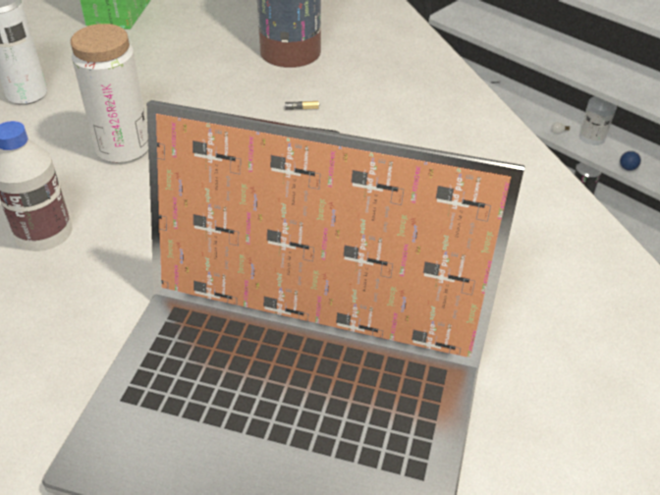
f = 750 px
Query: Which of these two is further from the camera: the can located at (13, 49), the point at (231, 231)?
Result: can located at (13, 49)
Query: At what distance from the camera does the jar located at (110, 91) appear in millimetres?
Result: 818
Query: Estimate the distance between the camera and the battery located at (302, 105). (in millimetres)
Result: 969
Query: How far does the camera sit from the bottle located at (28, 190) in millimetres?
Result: 728
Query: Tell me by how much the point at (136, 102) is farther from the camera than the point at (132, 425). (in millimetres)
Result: 229
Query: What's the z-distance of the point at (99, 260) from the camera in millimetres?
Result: 773
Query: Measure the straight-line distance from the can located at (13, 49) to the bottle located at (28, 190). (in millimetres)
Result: 285
